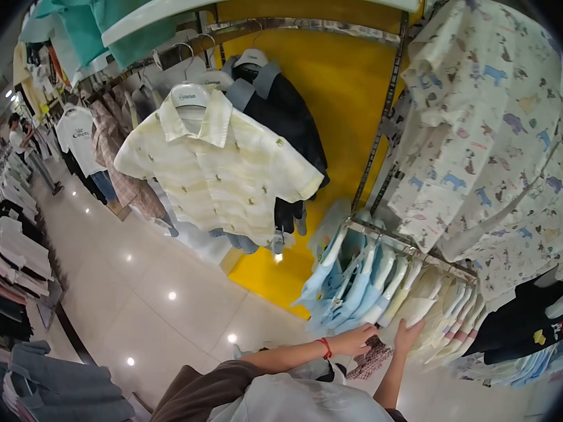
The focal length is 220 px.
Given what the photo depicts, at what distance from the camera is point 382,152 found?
0.565 metres

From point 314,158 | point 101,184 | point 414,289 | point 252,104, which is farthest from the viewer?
point 101,184

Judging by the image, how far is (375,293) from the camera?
0.515 m

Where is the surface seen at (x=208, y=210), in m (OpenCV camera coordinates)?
(-0.192, -0.002, 0.548)

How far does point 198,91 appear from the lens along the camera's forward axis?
0.300 metres

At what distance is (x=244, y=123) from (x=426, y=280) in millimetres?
696

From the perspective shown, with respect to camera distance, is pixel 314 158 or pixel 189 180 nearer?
pixel 314 158

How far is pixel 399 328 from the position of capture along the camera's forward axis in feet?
1.453

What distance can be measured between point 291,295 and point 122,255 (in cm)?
142.0

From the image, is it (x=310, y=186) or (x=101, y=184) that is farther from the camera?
(x=101, y=184)

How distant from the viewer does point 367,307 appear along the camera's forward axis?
1.662 feet

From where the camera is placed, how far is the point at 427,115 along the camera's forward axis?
0.597 feet

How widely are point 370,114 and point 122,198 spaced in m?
0.803

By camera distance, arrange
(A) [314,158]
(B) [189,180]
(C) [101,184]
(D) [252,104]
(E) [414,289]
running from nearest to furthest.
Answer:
(D) [252,104]
(A) [314,158]
(B) [189,180]
(E) [414,289]
(C) [101,184]

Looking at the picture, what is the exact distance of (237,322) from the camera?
4.075ft

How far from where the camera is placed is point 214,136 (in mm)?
348

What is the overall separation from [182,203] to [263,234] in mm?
236

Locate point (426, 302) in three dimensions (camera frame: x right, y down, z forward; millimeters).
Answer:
(385, 237, 441)

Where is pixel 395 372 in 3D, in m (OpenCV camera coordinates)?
(0.276, 0.379, 0.352)

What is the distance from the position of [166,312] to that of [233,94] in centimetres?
150.3

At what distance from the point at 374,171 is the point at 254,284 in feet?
3.159

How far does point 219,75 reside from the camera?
331 millimetres
